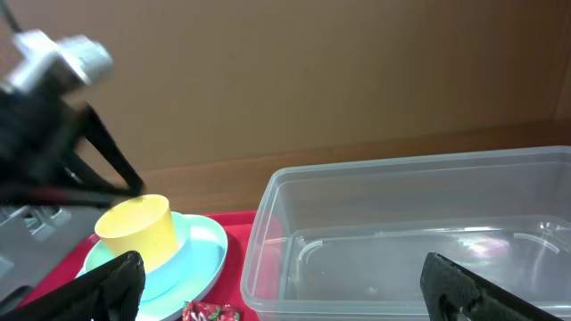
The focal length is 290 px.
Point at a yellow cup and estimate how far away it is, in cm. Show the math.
Position in the image: (134, 226)
Edges: (113, 252), (169, 212)
Size in pixels = √((169 − 113)² + (252 − 212)²) = 69 px
Real size ≈ 6.8 cm
Depth = focal length × real size ÷ size in pixels = 290 × 6.8 ÷ 69 = 28.6 cm
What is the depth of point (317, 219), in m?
0.363
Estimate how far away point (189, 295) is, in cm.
31.2
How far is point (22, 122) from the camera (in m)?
0.168
